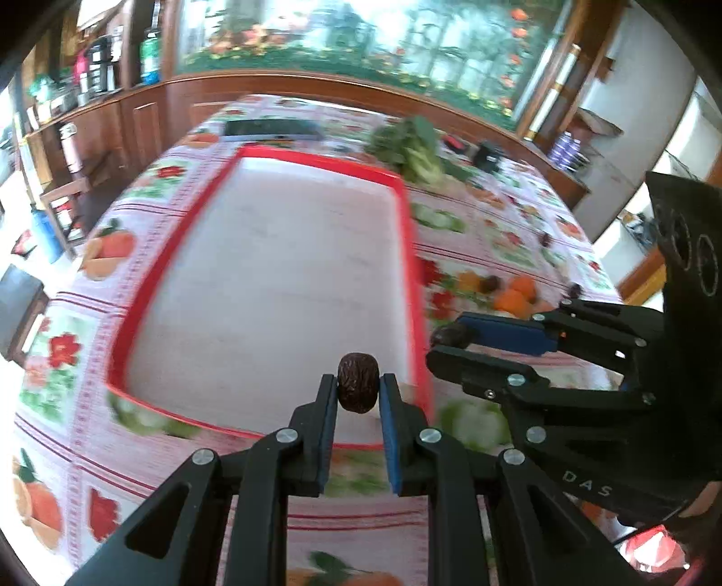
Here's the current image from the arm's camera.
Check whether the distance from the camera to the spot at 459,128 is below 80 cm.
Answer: No.
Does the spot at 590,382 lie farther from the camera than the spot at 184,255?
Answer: Yes.
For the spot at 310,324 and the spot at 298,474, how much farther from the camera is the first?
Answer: I'd say 13.4 cm.
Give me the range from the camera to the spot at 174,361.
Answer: The camera is 15.7 cm from the spot at 174,361.
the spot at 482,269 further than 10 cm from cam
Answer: Yes.
